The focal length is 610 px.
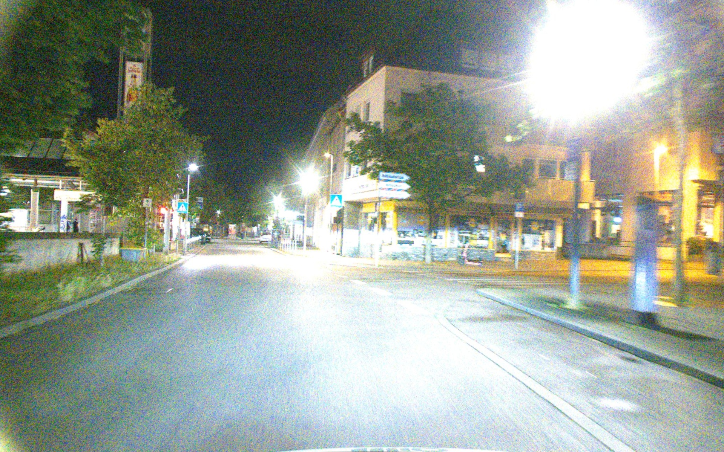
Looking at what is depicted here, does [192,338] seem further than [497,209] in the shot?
No

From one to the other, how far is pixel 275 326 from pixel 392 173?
58.9ft

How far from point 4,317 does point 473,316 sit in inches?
278

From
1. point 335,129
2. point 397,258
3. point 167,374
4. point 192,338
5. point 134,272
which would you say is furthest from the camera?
point 335,129

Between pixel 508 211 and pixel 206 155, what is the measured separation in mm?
16349

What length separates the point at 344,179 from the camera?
39.0m

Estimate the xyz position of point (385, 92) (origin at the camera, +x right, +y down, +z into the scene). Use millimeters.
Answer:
(937, -6412, 31511)

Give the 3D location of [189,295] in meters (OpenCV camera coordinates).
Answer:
(-3.76, 1.46, 12.80)

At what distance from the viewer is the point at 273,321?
31.5ft

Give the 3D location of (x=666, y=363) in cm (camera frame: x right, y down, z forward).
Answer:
(342, 155, 697)

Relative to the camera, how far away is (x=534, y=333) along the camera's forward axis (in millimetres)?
8716

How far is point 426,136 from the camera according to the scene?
2921 centimetres

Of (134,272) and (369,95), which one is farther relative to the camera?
(369,95)

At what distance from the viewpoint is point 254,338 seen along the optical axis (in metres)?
8.21

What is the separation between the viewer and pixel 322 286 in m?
15.6

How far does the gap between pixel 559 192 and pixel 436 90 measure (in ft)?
27.8

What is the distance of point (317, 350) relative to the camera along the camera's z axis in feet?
24.5

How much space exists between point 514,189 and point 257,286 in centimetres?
1690

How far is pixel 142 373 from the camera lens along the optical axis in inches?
246

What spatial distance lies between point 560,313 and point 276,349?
5166 millimetres

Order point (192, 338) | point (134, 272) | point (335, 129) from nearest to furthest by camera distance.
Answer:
1. point (192, 338)
2. point (134, 272)
3. point (335, 129)

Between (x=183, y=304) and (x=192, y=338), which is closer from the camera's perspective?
(x=192, y=338)

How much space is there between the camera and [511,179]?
1146 inches
